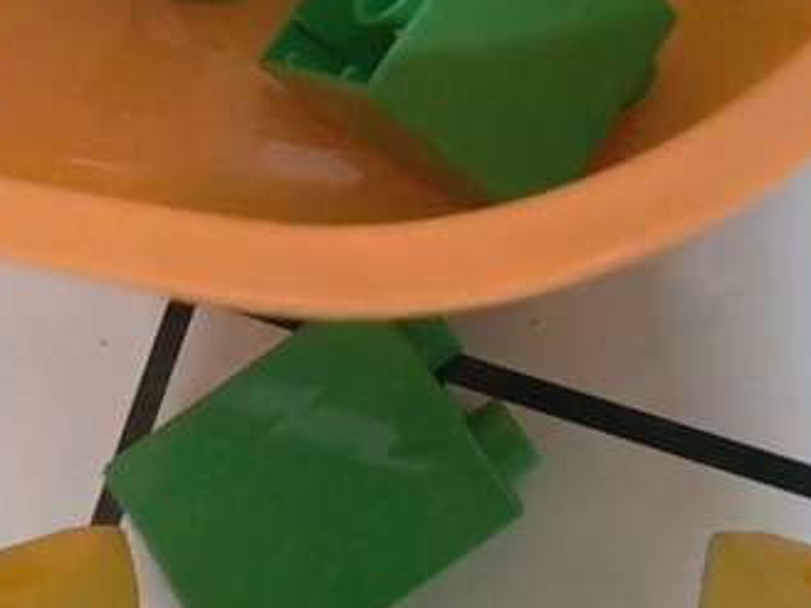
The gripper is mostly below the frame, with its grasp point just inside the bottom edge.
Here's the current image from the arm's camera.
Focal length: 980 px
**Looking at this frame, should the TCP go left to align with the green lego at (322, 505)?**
Yes.

